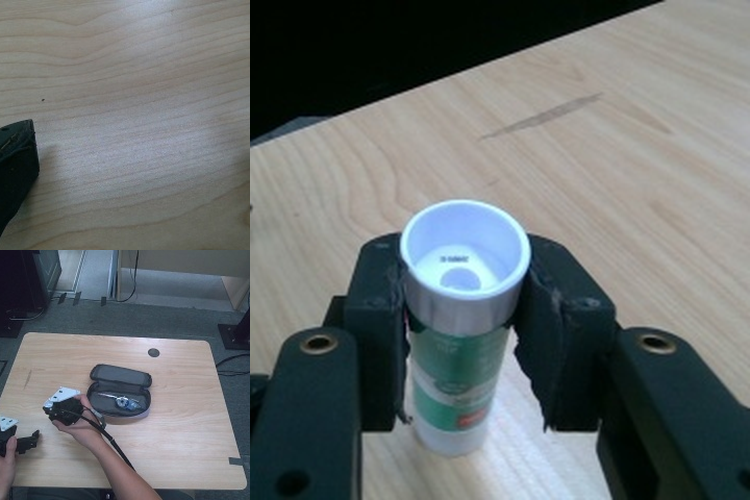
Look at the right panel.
(1) What's the range from the camera to the point at (471, 50)?
Options: 575mm | 806mm | 410mm | 293mm
Solution: 410mm
(2) Say the depth of the point at (625, 111).
Options: 291mm | 193mm
Solution: 291mm
(3) What's the depth to the white-and-green glue stick at (459, 344)?
Options: 91mm | 217mm | 58mm | 140mm
Solution: 91mm
